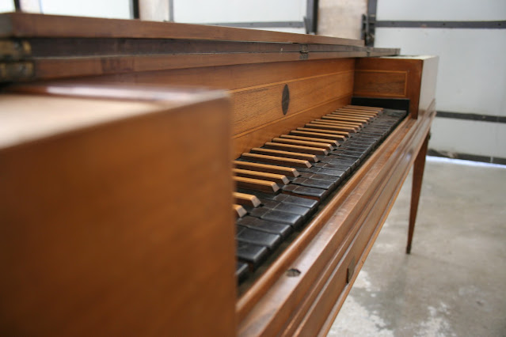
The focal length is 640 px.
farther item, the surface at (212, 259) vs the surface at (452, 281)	surface at (452, 281)
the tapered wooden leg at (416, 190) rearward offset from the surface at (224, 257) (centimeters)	203
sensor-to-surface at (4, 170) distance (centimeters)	75
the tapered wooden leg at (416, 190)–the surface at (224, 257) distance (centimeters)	217
